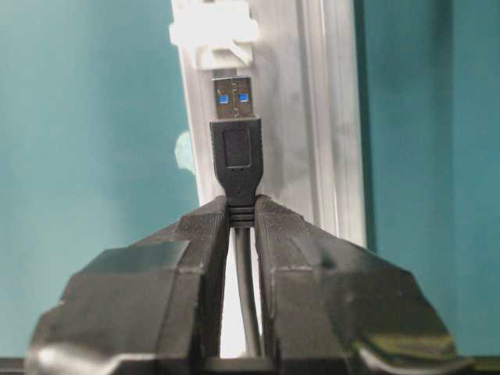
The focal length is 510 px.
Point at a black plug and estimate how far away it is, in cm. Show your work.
Pixel: (237, 136)
Endpoints: (232, 77), (241, 226)
Span in the image = sqrt((241 - 232)^2 + (226 - 77)^2) = 149 px
Real span: about 4.6 cm
Depth = focal length * real span / span in the image = 510 * 4.6 / 149 = 15.7 cm
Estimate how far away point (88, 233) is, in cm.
21.3
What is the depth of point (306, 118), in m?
0.185
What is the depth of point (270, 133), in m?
0.187
